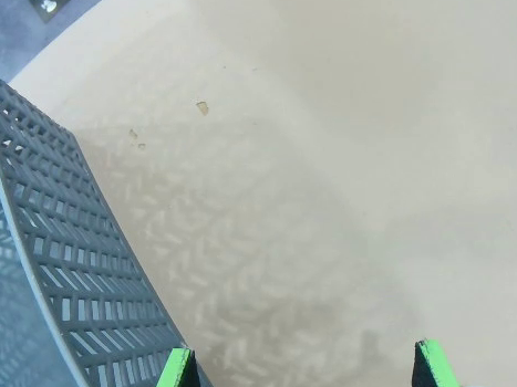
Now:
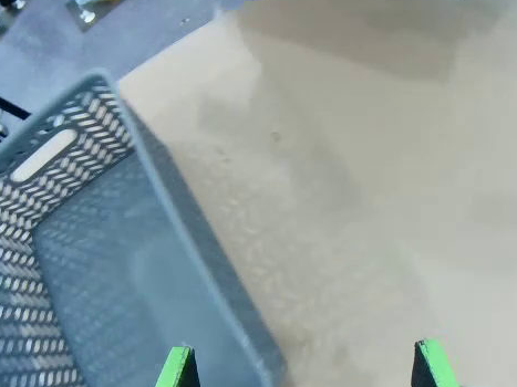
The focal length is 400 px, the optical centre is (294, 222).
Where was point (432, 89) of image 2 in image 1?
[414, 28]
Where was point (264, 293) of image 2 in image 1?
[195, 324]
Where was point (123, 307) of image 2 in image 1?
[36, 343]
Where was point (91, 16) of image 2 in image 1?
[52, 5]
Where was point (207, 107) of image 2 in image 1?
[120, 80]
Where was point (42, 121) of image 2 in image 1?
out of view
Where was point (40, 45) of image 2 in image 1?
[3, 41]
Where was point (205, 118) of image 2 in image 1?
[117, 94]
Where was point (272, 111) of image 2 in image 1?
[199, 74]
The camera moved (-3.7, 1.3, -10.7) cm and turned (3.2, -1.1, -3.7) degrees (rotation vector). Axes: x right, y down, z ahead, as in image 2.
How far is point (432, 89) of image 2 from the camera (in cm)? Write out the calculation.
In image 1: (414, 28)
Lens distortion: too large to triangulate
Depth by eye ≈ 37.8 cm
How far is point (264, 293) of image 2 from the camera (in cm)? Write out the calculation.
In image 1: (195, 324)
Lens distortion: small
Without the rotation = (195, 324) rotated by (-3.2, 1.1, 3.7) degrees = (194, 341)
Disparity in x = 194 − 264 = -70 px
Pixels from centre = 194 − 294 = -100 px
Depth = (focal length × move right − pixels from centre × move ahead) / disparity = (400 × (-3.7) − (-100) × (-10.7)) / (-70) = (-1480 − 1070) / (-70) = -2550 / (-70) = 36.4 cm
